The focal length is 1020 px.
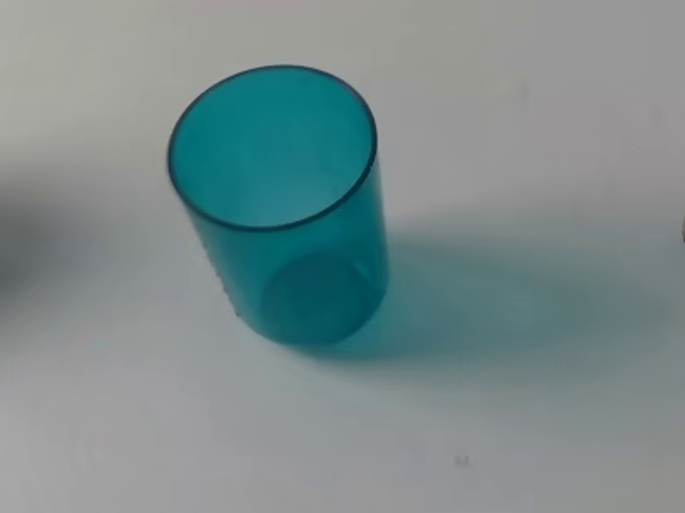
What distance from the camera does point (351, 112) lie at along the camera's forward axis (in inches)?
14.20

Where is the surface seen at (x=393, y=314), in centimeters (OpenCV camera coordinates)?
(2.0, 2.3, 40.7)

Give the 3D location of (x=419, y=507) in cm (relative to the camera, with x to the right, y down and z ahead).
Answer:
(2.7, 8.7, 36.4)

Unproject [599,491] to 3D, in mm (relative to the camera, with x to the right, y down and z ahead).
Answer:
(89, 81, 363)

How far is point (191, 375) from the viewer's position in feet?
1.308

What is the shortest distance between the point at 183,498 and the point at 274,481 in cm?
3.3

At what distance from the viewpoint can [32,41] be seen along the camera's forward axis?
0.503 metres

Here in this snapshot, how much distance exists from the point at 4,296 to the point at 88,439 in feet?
0.257

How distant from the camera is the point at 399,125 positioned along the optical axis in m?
0.458

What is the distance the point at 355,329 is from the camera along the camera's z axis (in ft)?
1.323

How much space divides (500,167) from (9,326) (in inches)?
8.44

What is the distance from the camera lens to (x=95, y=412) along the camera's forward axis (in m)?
0.394

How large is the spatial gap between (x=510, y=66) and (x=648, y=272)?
0.120m

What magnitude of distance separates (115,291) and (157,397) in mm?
53

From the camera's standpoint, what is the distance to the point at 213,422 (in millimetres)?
387

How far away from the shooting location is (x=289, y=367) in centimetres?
39.8

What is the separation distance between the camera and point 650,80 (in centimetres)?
46.0

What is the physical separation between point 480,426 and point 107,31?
27.1cm
